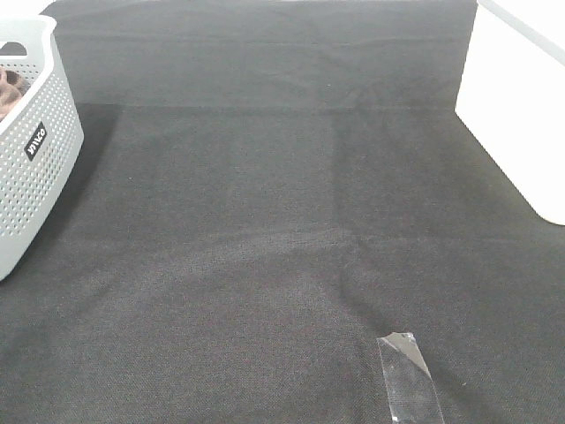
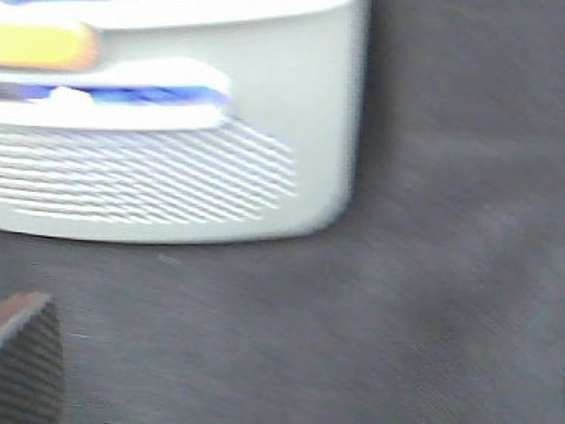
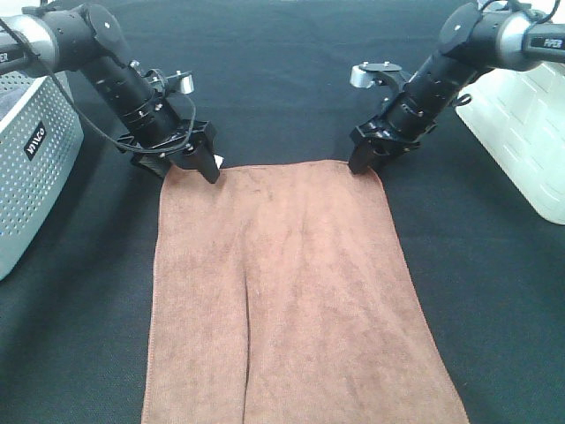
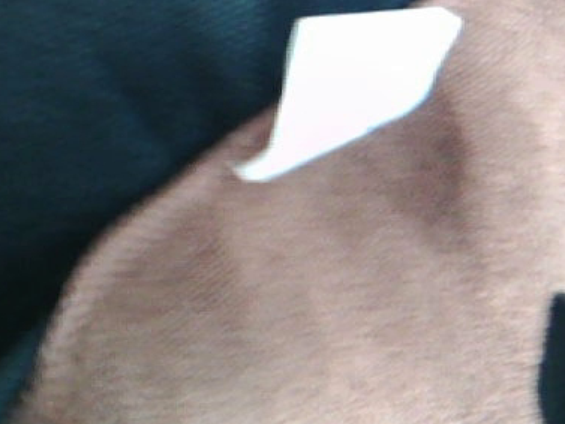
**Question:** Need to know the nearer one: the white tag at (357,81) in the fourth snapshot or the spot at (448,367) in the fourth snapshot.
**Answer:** white tag at (357,81) in the fourth snapshot

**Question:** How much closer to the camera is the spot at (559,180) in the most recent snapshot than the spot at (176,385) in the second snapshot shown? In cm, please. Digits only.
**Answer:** 24.9

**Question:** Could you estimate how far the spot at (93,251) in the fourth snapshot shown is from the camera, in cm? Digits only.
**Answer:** 12.3

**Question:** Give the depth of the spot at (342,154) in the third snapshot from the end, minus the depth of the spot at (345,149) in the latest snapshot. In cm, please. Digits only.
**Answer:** 26.8

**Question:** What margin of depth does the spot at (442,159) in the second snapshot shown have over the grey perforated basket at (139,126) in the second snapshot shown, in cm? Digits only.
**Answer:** 14.5

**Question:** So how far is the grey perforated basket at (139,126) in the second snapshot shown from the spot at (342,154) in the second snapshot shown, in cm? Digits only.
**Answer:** 12.0

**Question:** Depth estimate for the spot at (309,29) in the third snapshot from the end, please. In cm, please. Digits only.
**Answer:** 29.4

